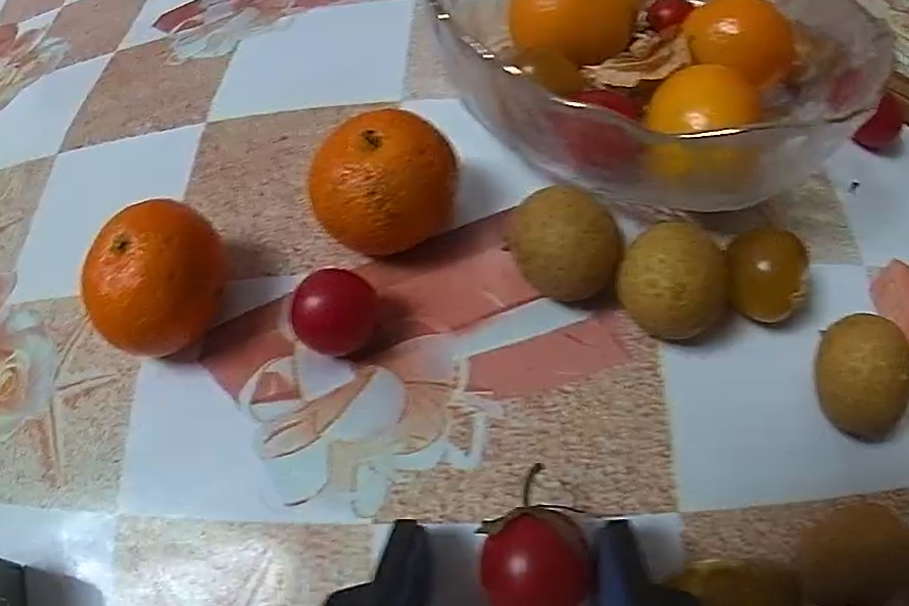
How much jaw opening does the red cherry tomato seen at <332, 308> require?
1.9 cm.
